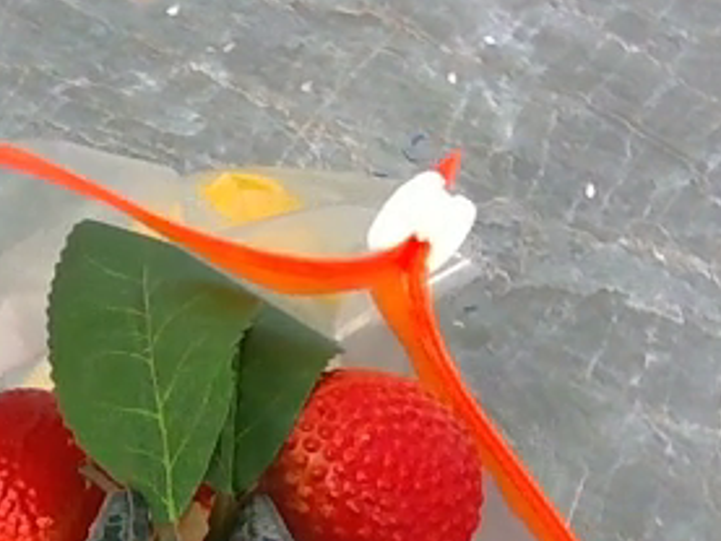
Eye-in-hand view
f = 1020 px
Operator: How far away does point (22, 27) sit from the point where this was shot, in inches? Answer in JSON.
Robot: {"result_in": 17.4}
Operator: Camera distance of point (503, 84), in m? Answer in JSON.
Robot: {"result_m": 0.425}
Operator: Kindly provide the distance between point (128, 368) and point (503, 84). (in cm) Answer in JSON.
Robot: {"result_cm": 31.0}
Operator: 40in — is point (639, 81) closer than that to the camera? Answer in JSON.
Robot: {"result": true}
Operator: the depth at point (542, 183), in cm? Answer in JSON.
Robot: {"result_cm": 40.3}
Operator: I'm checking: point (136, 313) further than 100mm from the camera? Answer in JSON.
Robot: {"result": true}
